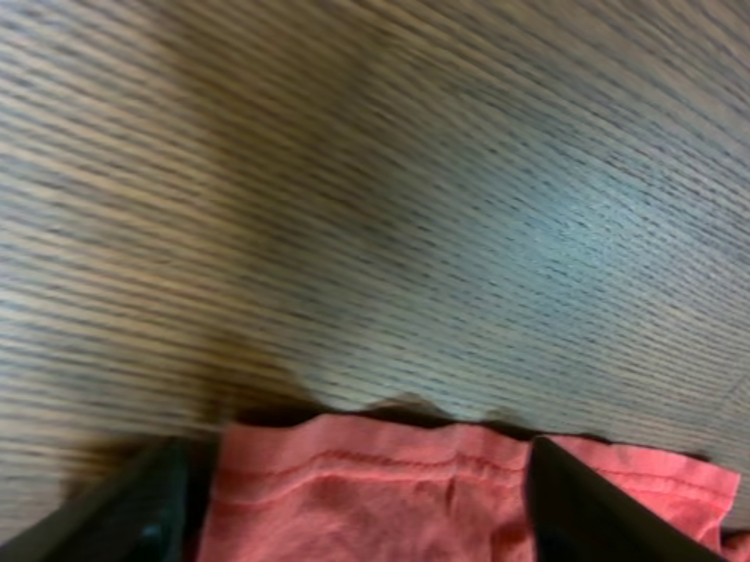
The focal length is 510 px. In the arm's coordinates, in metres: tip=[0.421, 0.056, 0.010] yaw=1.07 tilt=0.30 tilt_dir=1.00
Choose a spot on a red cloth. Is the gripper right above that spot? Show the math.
Red cloth: at (347, 486)
Spot straight below the gripper: (327, 389)
Gap right in the image ~ 0.003 m
Gap up in the image ~ -0.024 m
Image right, in the arm's axes = (cos(yaw), sin(yaw)) = (cos(1.07), sin(1.07)) = (0.480, 0.877)
Image up, in the arm's axes = (-sin(yaw), cos(yaw)) = (-0.877, 0.480)
Move = gap right * image right + gap up * image up = 0.003 * (0.480, 0.877) + (-0.024) * (-0.877, 0.480) = (0.022, -0.009) m
New position = tip + move = (0.421, 0.056) + (0.022, -0.009) = (0.443, 0.047) m
Length of the move = sqrt(0.022**2 + (-0.009)**2) = 0.024 m
Lined up (within 0.02 m)? 0.024 >= 0.02, so no
